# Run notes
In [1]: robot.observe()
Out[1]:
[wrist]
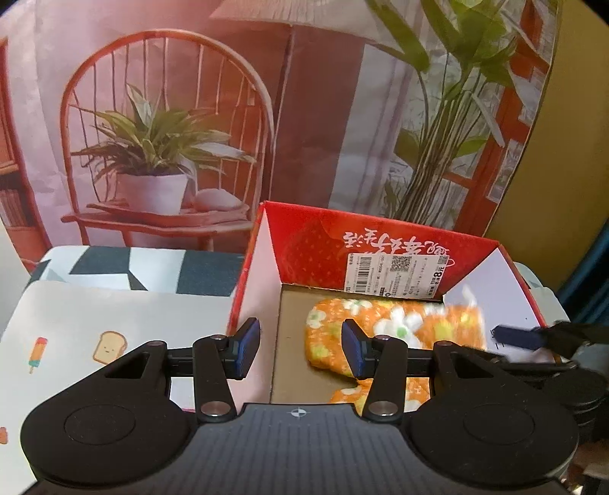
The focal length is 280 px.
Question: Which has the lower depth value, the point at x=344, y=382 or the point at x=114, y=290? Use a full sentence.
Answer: The nearer to the camera, of the point at x=344, y=382 and the point at x=114, y=290, is the point at x=344, y=382.

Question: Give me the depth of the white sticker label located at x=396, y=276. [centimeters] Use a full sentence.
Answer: From the viewpoint of this photo, the white sticker label located at x=396, y=276 is 33.7 centimeters away.

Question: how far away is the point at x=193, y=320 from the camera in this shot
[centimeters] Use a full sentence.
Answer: From where the picture was taken, the point at x=193, y=320 is about 31.4 centimeters away.

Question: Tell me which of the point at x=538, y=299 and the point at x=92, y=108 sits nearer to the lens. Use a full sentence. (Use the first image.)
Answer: Between the point at x=92, y=108 and the point at x=538, y=299, the nearer to the camera turns out to be the point at x=92, y=108.

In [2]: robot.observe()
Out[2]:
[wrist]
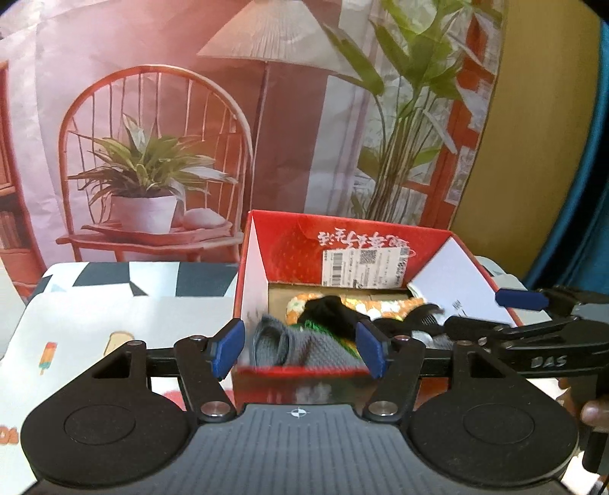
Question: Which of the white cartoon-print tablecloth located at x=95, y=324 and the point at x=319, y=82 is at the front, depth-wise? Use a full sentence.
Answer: Of the white cartoon-print tablecloth located at x=95, y=324 and the point at x=319, y=82, the lower depth value goes to the white cartoon-print tablecloth located at x=95, y=324.

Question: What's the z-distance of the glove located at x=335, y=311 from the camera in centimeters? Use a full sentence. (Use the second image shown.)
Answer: From where the picture was taken, the glove located at x=335, y=311 is about 29.6 centimeters away.

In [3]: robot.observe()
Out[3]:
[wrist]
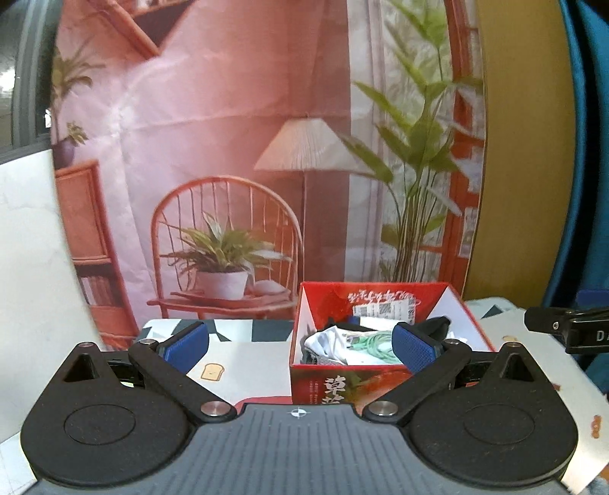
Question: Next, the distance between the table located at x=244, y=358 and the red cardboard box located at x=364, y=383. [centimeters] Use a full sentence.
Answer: The Euclidean distance from the table located at x=244, y=358 to the red cardboard box located at x=364, y=383 measures 26.9 centimeters.

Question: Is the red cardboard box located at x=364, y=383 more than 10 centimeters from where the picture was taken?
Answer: yes

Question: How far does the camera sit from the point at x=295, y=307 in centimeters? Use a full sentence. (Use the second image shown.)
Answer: The range from the camera to the point at x=295, y=307 is 35.2 centimeters.

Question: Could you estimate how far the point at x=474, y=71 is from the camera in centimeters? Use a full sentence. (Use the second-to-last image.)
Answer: From where the picture was taken, the point at x=474, y=71 is about 42.4 centimeters away.

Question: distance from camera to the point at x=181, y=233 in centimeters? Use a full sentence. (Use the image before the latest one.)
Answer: Measured from the camera, the point at x=181, y=233 is 55.1 centimeters away.

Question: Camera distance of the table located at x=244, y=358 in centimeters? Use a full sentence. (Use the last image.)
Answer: Looking through the camera, the table located at x=244, y=358 is about 52.4 centimeters away.

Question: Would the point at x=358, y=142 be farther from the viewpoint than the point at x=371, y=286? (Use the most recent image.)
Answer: yes

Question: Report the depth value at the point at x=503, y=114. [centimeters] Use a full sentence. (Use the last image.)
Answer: The camera is separated from the point at x=503, y=114 by 54.4 centimeters.

